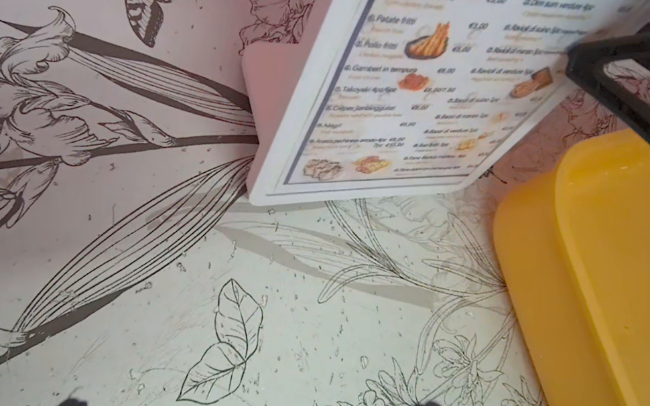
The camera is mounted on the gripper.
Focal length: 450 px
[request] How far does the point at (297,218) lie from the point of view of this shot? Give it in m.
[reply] 0.291
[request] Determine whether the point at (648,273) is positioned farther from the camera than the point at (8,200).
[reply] Yes
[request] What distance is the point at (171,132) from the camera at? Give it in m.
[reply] 0.269
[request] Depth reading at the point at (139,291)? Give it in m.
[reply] 0.240
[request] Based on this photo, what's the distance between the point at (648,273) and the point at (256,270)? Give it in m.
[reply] 0.321
